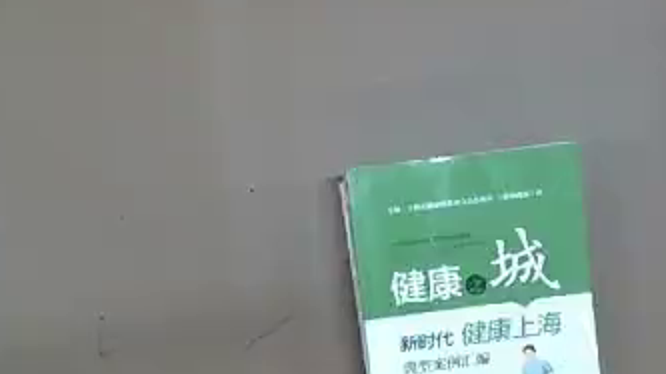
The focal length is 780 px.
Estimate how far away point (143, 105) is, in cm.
60.8
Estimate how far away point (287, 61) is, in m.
0.61
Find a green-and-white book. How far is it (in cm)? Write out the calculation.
Pixel: (475, 311)
Endpoints: (360, 328), (593, 301)
Span in the image = √((593 - 360)² + (328 - 301)²) = 235 px
Actual span ≈ 17.5 cm
Distance = focal length × actual span / span in the image = 780 × 17.5 / 235 = 58.1 cm
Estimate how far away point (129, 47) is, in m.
0.61
